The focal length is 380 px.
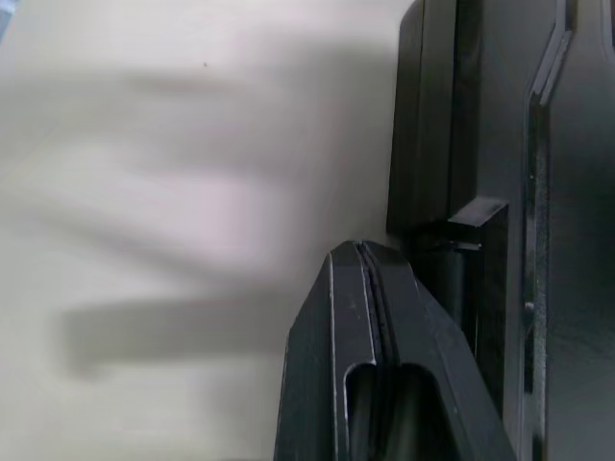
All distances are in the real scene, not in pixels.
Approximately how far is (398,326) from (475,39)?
2.46 inches

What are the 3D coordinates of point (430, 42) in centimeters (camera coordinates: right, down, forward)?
(3.2, -4.7, 9.4)

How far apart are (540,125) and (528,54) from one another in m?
0.02

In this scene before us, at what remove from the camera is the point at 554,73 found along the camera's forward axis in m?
0.08

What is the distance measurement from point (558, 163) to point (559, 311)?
3.2cm

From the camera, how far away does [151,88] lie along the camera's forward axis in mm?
103

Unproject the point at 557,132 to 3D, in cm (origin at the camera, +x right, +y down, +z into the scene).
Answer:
(5.5, -2.1, 8.1)

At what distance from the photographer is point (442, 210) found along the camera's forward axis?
77mm

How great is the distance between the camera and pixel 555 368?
0.234 feet

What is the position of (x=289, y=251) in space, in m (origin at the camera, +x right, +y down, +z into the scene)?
(-0.003, 0.005, 0.100)

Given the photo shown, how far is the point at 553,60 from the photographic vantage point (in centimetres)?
8.3

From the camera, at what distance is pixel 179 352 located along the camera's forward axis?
0.301 feet

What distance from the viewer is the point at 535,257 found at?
7.5cm

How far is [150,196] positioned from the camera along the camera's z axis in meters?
0.10

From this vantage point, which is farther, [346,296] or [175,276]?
[175,276]

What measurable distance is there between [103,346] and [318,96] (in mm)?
87

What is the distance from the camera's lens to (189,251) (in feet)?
0.32

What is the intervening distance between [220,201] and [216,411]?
5.2cm

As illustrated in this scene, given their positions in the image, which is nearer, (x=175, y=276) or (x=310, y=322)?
(x=310, y=322)

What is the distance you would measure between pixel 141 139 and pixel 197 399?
0.07 m
